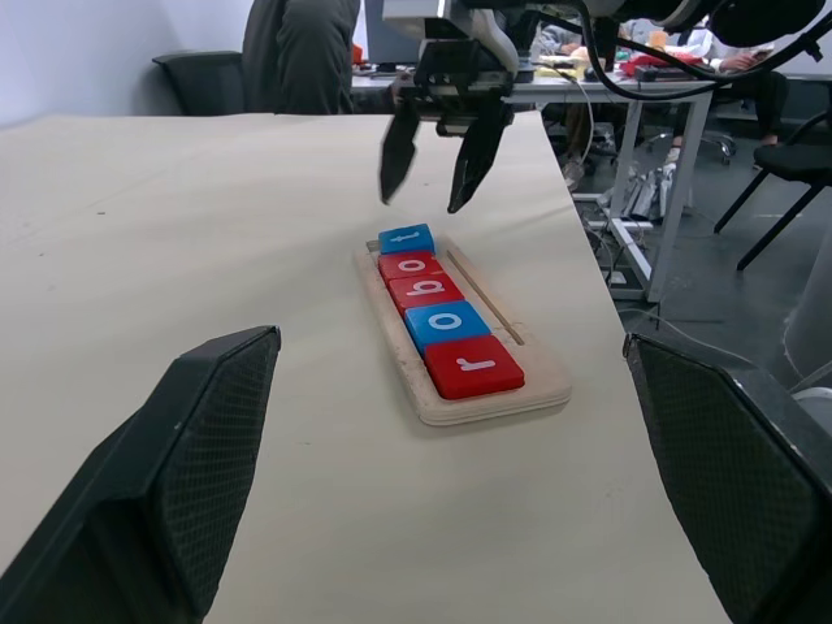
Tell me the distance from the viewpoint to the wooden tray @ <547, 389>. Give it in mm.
188 mm
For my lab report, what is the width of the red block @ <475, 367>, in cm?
3 cm
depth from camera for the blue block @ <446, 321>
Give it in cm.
22 cm
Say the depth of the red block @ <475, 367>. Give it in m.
0.19 m
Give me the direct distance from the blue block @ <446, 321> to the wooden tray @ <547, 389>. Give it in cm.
5 cm
